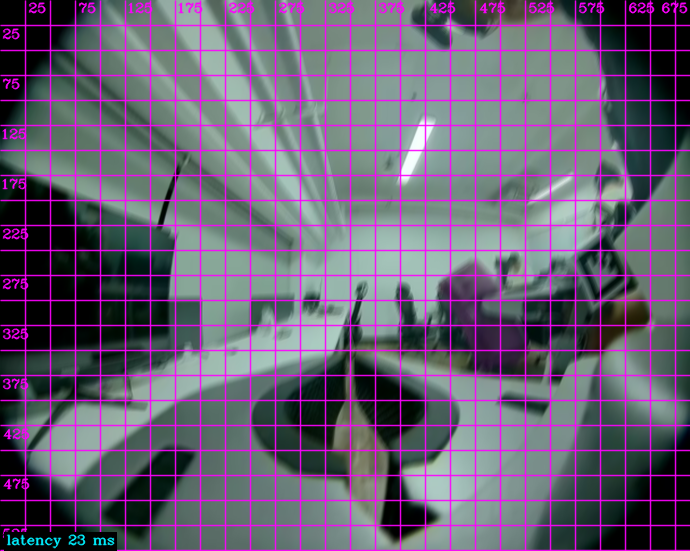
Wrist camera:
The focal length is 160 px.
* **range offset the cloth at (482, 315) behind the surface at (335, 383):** 0.09 metres
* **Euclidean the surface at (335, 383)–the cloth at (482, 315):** 0.21 metres
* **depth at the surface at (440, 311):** 2.61 metres
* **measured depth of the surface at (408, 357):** 2.29 metres
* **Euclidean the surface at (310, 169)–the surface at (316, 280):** 1.92 metres
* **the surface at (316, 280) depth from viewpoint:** 3.10 metres
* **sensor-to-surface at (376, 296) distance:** 3.16 metres
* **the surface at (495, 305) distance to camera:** 0.16 metres
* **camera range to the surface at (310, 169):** 1.96 metres
